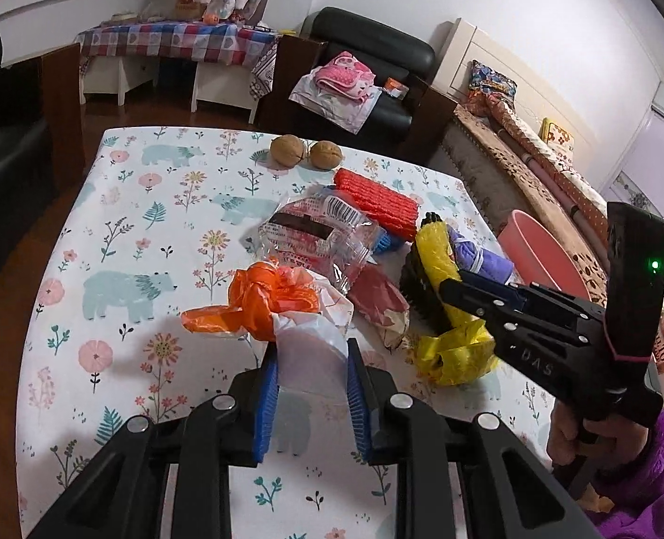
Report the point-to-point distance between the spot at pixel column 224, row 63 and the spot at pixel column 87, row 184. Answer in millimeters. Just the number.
1366
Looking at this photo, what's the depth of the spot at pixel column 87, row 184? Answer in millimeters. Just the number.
183
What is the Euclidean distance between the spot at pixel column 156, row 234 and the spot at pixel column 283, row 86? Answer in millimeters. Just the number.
1336
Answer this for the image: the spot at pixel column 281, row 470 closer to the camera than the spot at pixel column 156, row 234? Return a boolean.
true
